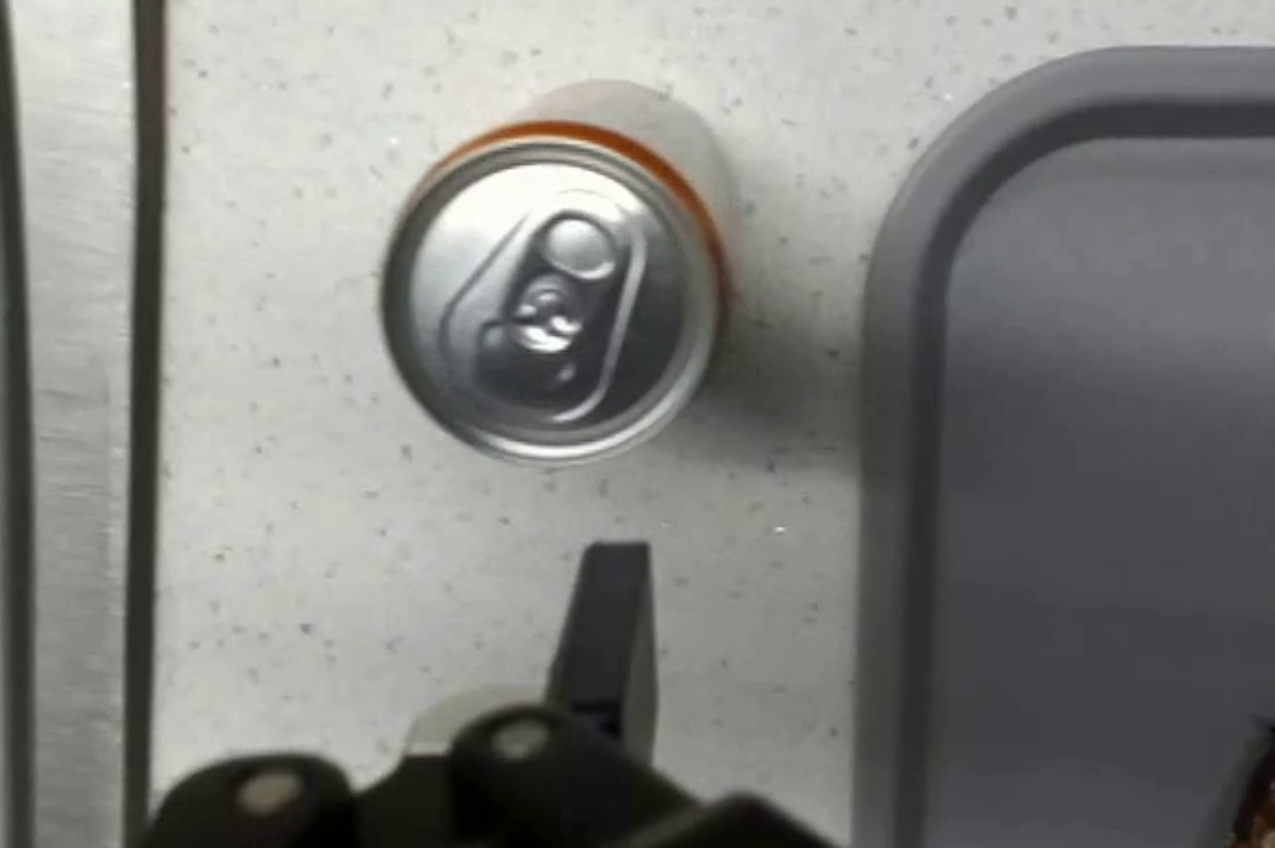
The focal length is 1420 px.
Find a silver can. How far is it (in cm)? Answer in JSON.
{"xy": [551, 265], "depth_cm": 22.3}
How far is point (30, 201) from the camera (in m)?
0.32
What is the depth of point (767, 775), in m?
0.37
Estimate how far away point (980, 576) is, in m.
0.35
